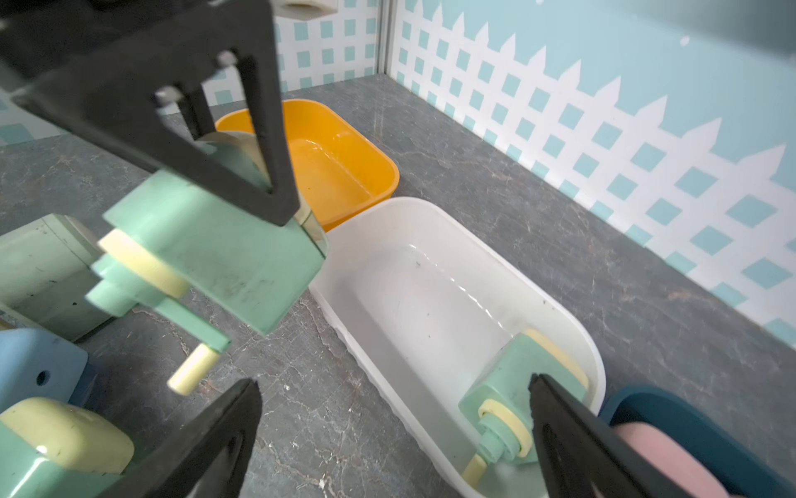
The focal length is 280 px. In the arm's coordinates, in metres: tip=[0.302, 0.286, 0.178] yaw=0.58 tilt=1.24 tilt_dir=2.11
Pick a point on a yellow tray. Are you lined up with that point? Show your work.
Yellow tray: pixel (346, 175)
Where the gripper would land if lowered vertically: (366, 473)
Gap right in the image ≈ -0.057 m
Gap up in the image ≈ 0.328 m
Image right, in the arm's axes = (cos(yaw), sin(yaw)) = (cos(0.58), sin(0.58)) = (0.836, 0.548)
Image up, in the arm's axes = (-sin(yaw), cos(yaw)) = (-0.548, 0.836)
Move = gap right × image right + gap up × image up = -0.057 × (0.836, 0.548) + 0.328 × (-0.548, 0.836) = (-0.227, 0.243) m
New position = tip + move = (0.302, 0.286) + (-0.227, 0.243) = (0.075, 0.529) m
Length of the move = √((-0.227)² + 0.243²) = 0.333 m
Lined up (within 0.02 m)? 0.333 ≥ 0.02, so no
